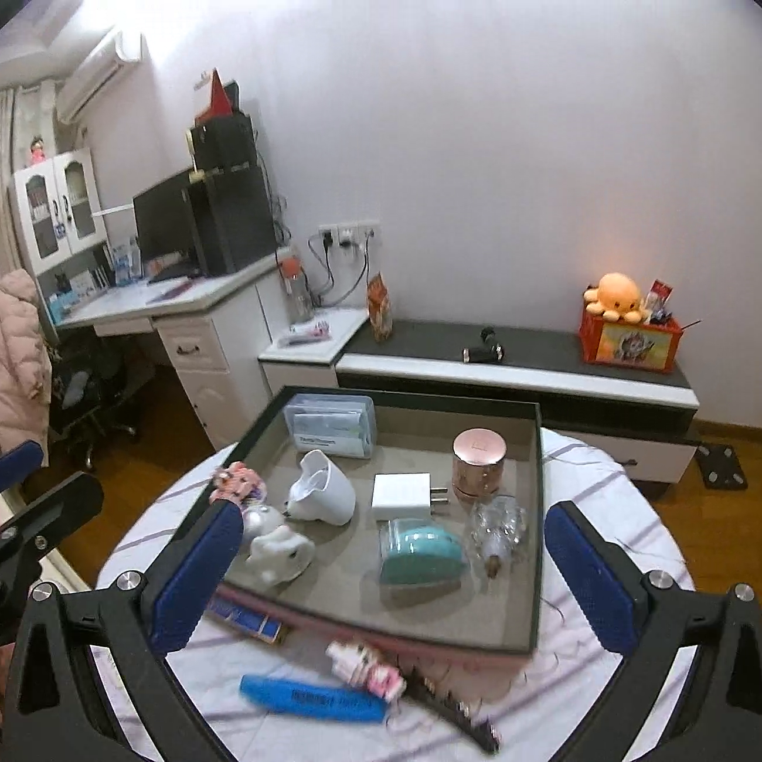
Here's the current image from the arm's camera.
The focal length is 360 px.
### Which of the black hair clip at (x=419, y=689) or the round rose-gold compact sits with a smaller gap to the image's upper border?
the round rose-gold compact

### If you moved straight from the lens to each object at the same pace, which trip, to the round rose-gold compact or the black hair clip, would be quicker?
the black hair clip

